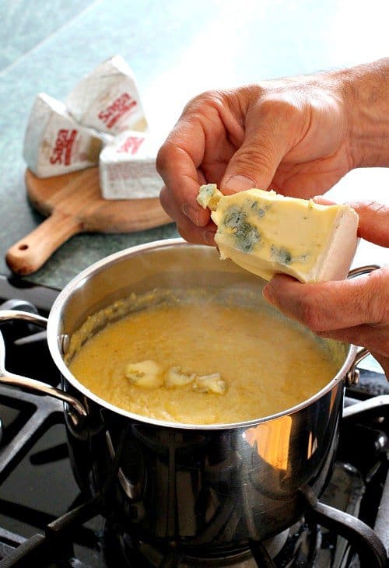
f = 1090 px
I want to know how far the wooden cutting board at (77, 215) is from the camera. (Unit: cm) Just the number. 106.8
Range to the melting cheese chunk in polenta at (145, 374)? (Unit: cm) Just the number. 82.4
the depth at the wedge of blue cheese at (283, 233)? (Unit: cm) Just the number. 69.7
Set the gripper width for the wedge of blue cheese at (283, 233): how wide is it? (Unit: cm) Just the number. 5.4
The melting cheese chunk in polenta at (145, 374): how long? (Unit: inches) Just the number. 1.2
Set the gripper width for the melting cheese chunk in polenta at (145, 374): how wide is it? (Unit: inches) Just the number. 0.8
